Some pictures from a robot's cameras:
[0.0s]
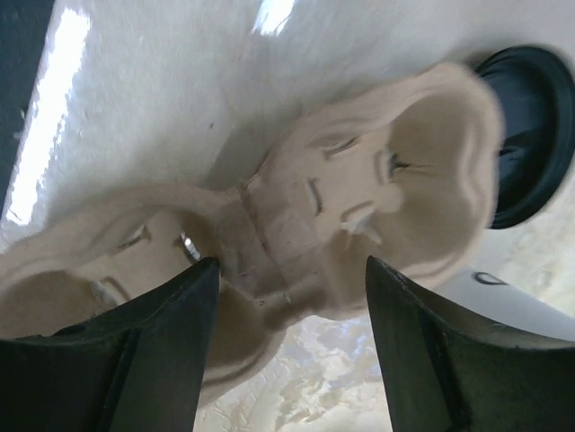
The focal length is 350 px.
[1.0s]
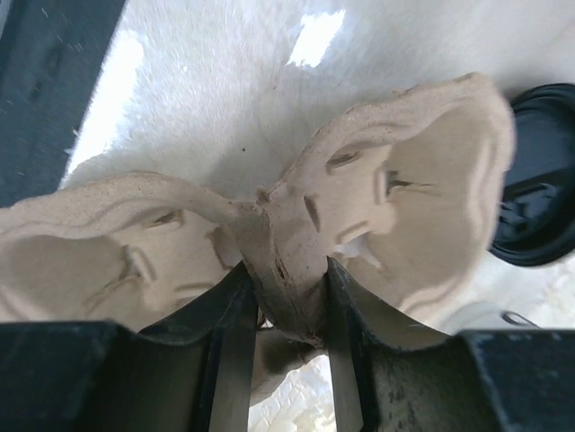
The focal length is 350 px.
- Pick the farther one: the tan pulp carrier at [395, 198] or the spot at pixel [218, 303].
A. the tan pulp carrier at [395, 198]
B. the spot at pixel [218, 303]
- A
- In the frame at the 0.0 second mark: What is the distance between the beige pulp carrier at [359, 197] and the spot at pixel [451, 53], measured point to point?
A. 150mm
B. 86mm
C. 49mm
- B
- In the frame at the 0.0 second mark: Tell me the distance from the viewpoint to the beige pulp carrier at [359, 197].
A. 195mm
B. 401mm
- A
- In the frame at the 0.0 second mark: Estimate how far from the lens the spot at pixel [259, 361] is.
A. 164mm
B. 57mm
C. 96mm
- A
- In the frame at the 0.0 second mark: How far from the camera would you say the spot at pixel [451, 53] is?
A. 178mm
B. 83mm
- A
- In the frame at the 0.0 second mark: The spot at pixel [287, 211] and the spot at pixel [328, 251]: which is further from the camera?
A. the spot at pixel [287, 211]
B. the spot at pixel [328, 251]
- B
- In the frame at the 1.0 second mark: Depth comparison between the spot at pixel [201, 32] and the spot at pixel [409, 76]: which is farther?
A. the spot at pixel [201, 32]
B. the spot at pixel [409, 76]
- B
